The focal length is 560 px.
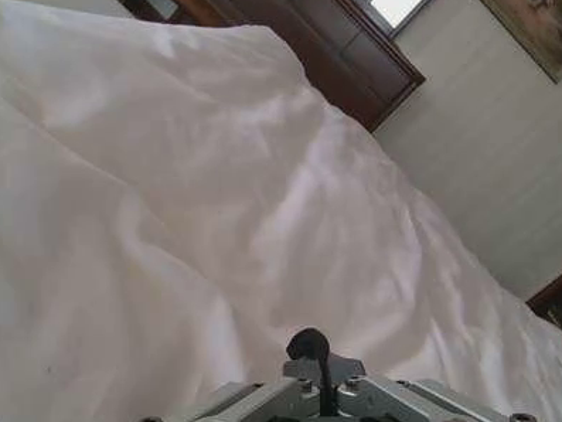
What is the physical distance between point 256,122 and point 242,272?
323 mm

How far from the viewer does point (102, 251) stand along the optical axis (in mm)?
258

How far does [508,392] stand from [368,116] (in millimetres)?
2397

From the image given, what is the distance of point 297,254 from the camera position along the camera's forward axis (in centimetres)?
47.6

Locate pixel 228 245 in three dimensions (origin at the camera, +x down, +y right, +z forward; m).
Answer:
(0.025, -0.038, 0.403)

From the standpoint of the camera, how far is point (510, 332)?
99.1 cm

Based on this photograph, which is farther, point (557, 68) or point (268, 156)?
point (557, 68)

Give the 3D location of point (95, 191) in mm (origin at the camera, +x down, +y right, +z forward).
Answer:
(-9, -93, 282)

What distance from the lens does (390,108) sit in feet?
9.464

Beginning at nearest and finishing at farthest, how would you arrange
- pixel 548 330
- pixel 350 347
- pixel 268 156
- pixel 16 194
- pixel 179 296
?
1. pixel 16 194
2. pixel 179 296
3. pixel 350 347
4. pixel 268 156
5. pixel 548 330

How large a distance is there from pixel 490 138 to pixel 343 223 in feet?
9.760

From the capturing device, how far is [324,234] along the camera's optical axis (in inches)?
21.66

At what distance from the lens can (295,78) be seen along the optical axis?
4.010ft

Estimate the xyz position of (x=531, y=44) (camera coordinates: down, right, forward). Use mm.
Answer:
(-926, 1396, 3135)

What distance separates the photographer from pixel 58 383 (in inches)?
7.57

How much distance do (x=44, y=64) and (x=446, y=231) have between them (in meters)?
1.105

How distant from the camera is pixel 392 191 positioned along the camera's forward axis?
103.6cm

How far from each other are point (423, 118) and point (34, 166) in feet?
10.737

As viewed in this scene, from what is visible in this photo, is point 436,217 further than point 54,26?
Yes

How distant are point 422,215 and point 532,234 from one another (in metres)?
2.578

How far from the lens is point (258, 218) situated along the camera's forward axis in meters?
0.475

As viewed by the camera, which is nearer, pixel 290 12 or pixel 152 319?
pixel 152 319

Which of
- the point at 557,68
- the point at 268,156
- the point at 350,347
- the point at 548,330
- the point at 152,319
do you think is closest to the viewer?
the point at 152,319
